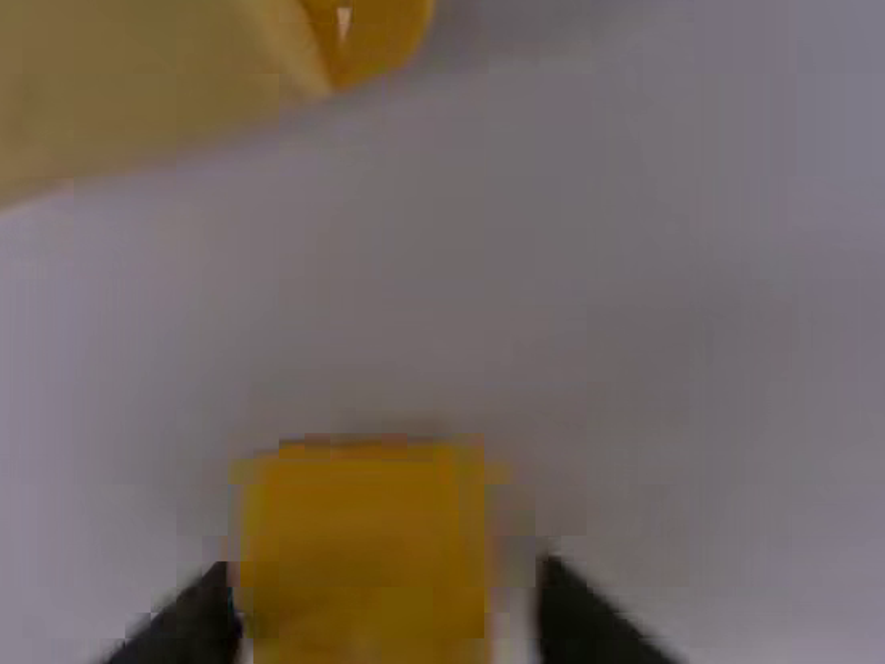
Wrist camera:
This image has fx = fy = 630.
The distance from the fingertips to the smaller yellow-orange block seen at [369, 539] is 1.0 in.
